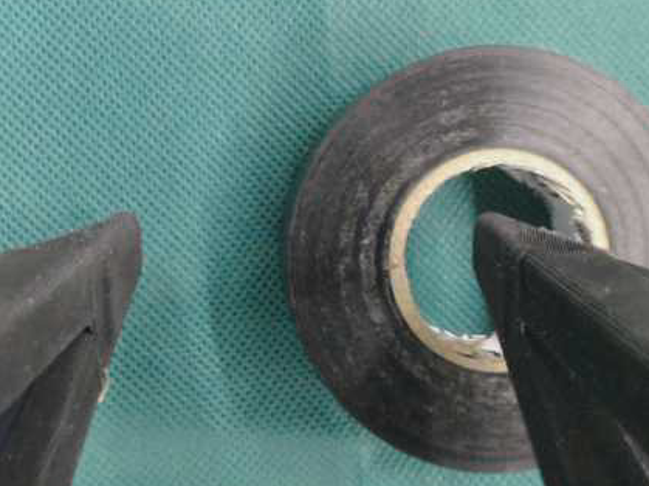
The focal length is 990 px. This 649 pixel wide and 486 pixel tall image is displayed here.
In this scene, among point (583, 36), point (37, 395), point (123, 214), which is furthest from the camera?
point (583, 36)

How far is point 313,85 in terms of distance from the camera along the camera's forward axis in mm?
175

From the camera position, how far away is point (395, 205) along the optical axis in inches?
6.10

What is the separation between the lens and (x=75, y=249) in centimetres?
13.8

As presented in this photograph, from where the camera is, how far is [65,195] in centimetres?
17.0

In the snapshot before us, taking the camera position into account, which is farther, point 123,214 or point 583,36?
point 583,36

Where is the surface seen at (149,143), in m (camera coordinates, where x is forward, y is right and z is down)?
(0.171, -0.031, -0.018)

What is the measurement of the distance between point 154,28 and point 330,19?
3.1 centimetres

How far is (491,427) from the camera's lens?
160 mm

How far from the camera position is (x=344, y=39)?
0.175 m

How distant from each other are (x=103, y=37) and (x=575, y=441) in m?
0.102

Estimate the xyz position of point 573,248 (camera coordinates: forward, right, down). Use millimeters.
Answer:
(138, 34, 1)

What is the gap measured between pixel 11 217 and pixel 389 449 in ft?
0.258

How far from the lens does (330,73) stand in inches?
6.88

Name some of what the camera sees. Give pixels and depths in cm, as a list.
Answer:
- black tape (346,239): 15.6 cm

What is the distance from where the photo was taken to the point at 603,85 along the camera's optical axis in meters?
0.156

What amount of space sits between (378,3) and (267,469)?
8.6 cm
